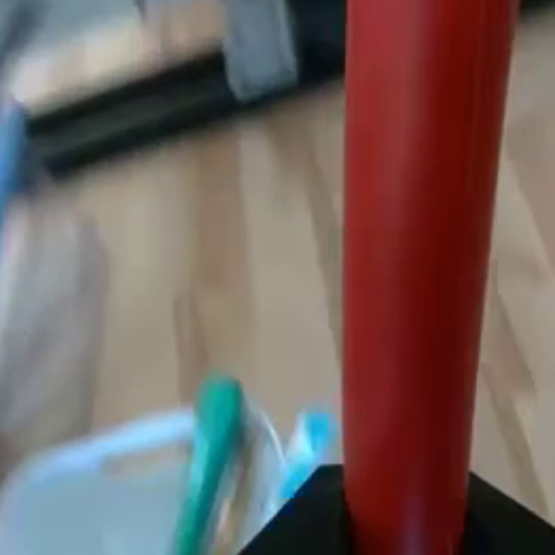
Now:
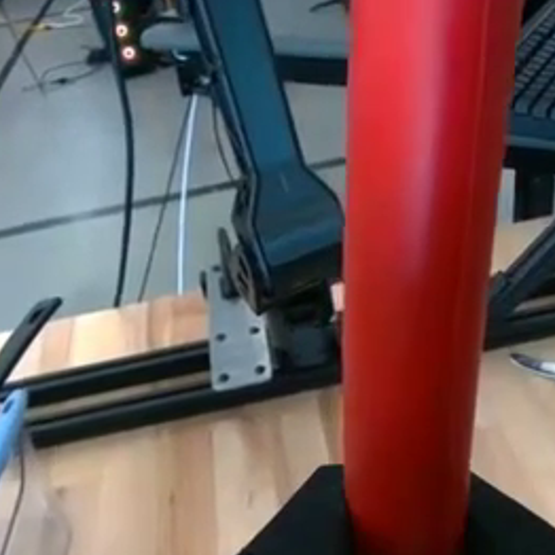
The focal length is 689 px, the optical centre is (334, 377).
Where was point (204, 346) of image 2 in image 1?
[218, 45]
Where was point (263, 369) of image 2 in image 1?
[288, 70]
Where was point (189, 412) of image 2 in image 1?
[211, 116]
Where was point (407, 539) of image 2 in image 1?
moved
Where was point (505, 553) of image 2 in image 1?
on the gripper
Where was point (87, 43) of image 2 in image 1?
out of view
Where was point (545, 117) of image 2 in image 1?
out of view
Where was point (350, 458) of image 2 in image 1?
on the gripper
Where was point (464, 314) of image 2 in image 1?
on the gripper
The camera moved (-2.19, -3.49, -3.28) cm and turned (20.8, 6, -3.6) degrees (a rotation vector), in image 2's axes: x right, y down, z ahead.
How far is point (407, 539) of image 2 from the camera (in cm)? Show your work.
Match in image 1: it moved, so can't triangulate
Estimated depth: about 8.3 cm
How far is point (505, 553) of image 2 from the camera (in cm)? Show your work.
Match in image 1: it moves with the camera, so can't triangulate
Estimated depth: about 7.6 cm
